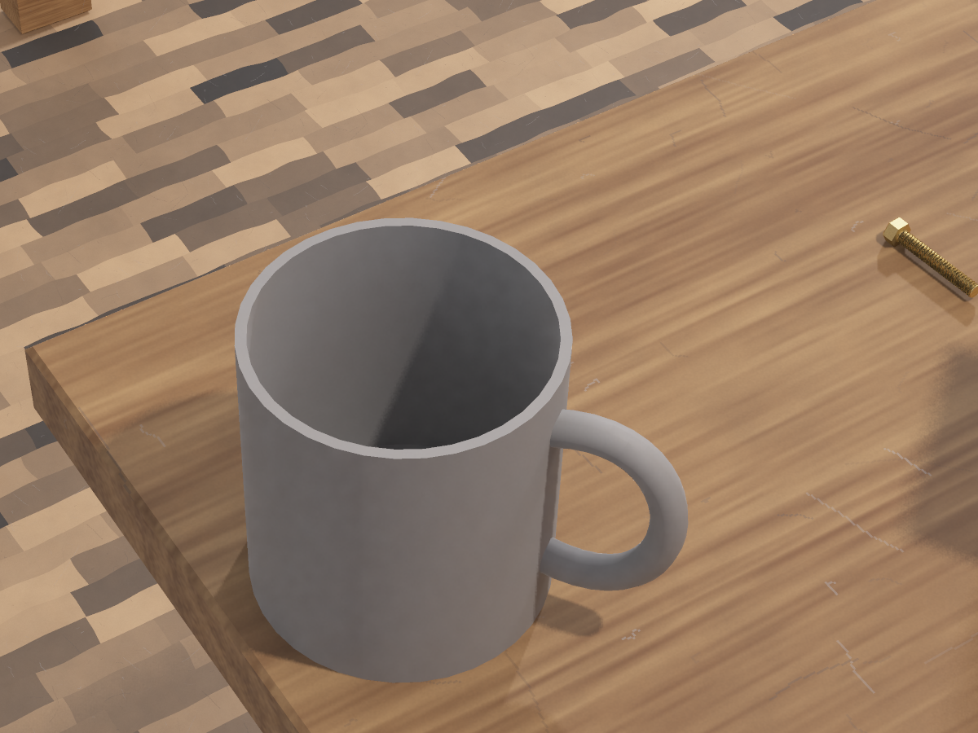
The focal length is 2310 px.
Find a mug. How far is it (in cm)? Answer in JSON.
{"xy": [429, 518], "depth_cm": 56.9}
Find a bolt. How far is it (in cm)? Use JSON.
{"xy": [927, 256], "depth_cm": 73.3}
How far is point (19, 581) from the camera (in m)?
1.64
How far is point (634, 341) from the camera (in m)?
0.71
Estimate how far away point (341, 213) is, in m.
1.91
